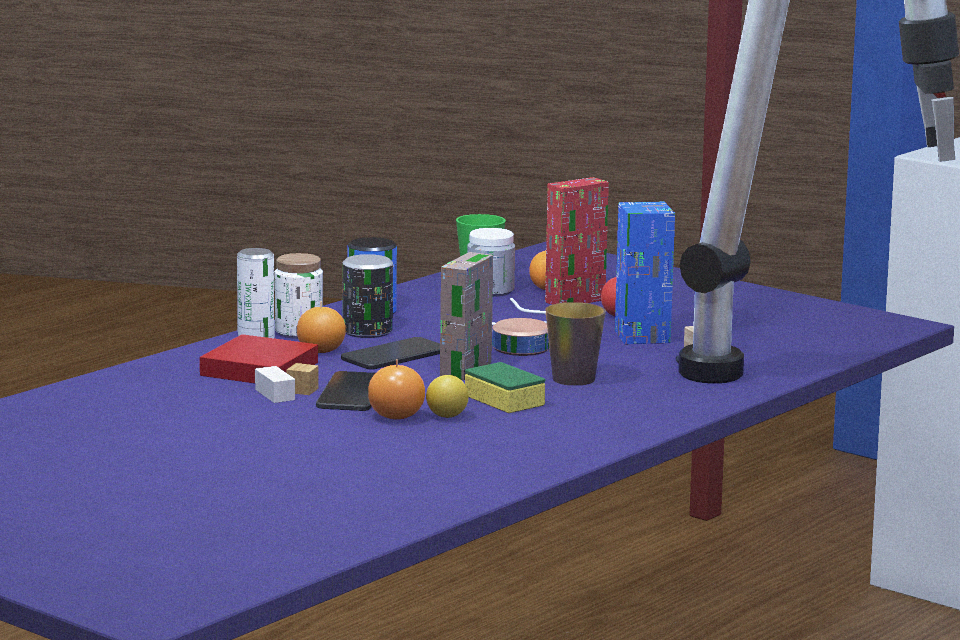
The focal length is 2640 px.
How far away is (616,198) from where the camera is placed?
7103mm

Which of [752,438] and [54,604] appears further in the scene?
[752,438]

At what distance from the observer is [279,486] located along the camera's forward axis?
3.24 metres

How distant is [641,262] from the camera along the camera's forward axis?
3.84 metres

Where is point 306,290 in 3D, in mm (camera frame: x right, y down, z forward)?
(-253, -43, 3849)

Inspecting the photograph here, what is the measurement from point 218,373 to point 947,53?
3.569 ft

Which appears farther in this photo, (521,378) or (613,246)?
(613,246)

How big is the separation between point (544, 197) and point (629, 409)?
11.849ft

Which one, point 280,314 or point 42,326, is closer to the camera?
point 280,314

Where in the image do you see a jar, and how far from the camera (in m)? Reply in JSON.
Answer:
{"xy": [296, 290], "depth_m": 3.846}

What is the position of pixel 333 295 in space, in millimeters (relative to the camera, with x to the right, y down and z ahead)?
(-408, -68, 7359)

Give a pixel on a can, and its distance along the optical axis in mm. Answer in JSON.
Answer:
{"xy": [255, 292], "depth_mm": 3812}

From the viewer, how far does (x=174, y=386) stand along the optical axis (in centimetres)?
363.6

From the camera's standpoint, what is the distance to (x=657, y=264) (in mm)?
3841

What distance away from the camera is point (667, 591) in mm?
5262

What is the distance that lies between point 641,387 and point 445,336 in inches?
11.07

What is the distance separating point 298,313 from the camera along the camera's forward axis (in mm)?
3856

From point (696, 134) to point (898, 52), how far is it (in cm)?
125.1

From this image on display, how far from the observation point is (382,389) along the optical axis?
3.47 m
